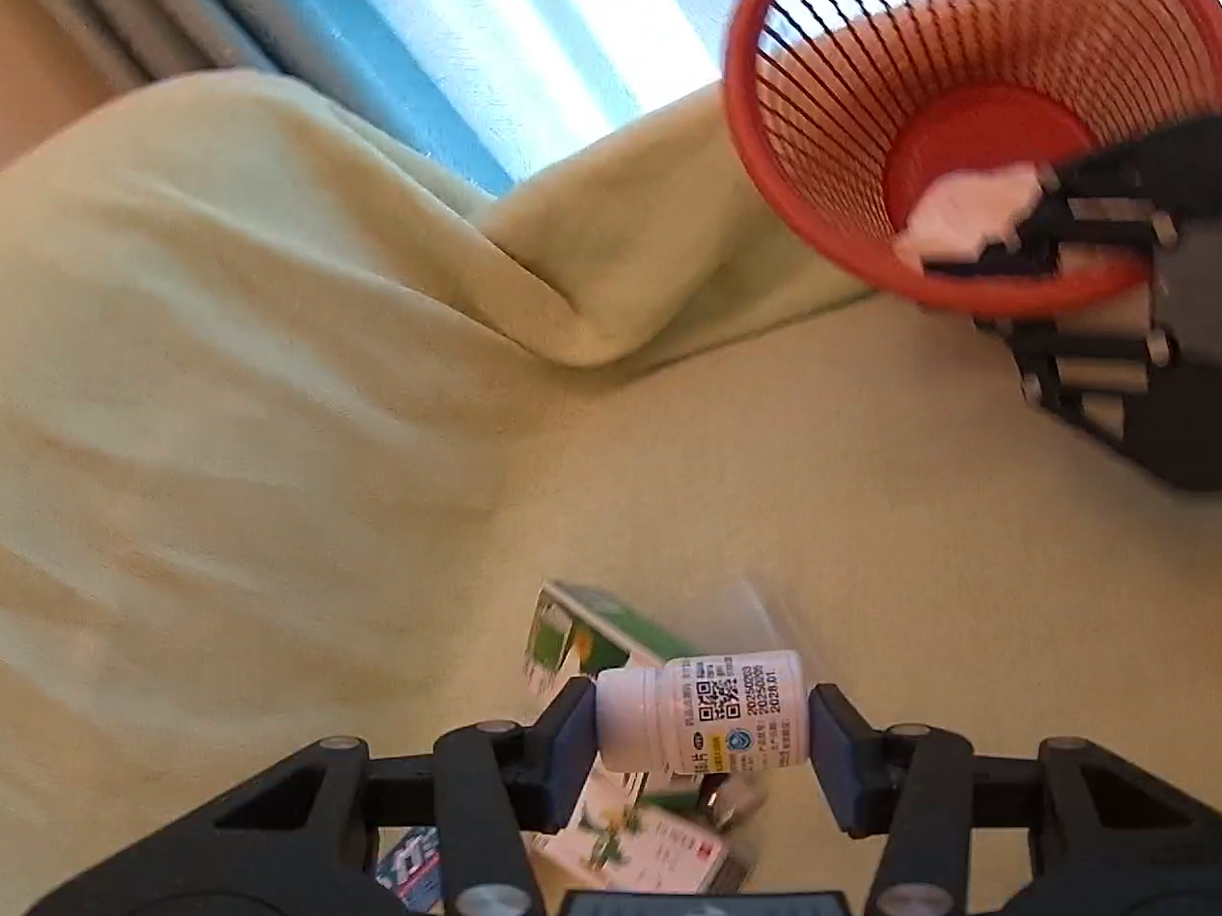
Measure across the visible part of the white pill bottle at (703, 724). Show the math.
Real size ≈ 2.3 cm
Endpoints: (699, 656), (707, 774)
Size in pixels = sqrt((707 - 699)^2 + (774 - 656)^2) = 118 px
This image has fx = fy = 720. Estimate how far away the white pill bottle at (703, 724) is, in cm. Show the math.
Distance from the camera = focal length * real size / size in pixels = 720 * 2.3 / 118 = 14.0 cm
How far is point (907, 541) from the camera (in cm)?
31.0
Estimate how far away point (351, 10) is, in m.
0.45
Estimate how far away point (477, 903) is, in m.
0.06
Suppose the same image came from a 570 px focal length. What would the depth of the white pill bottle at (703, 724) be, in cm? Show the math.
Distance from the camera = focal length * real size / size in pixels = 570 * 2.3 / 118 = 11.1 cm
